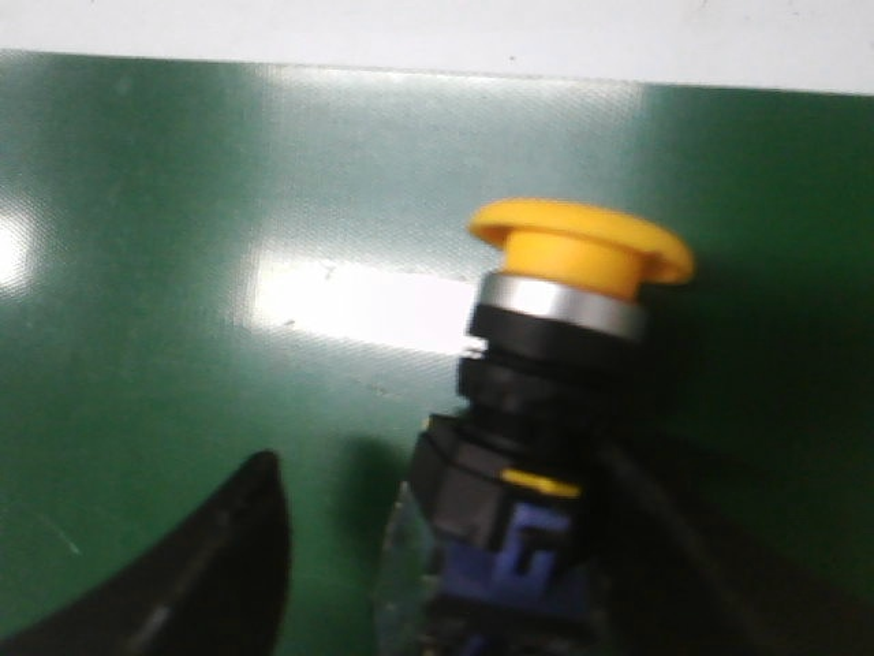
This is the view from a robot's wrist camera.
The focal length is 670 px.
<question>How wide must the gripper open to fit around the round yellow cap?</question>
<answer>It's about 0.012 meters across.</answer>
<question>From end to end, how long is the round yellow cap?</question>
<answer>Roughly 0.036 meters at its longest.</answer>
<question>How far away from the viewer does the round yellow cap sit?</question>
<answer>Estimated at 0.099 meters.</answer>
